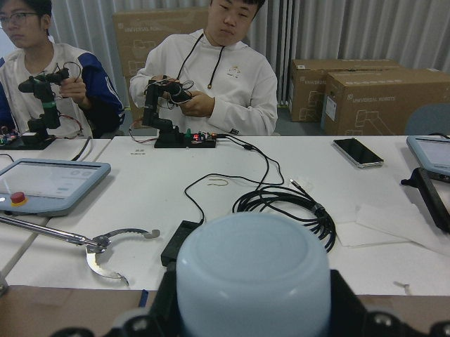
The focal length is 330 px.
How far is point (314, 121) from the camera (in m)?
2.957
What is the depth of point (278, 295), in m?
0.102
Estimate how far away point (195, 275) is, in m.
0.111
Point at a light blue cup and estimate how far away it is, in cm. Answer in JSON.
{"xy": [254, 269], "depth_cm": 11.0}
